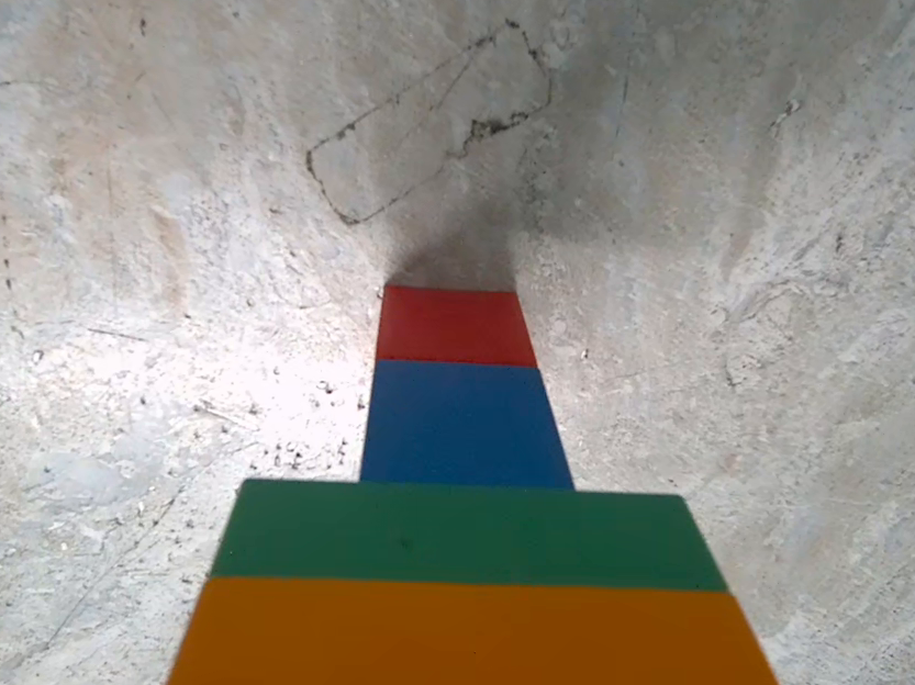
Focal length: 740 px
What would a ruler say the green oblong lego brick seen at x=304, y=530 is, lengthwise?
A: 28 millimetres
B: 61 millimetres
B

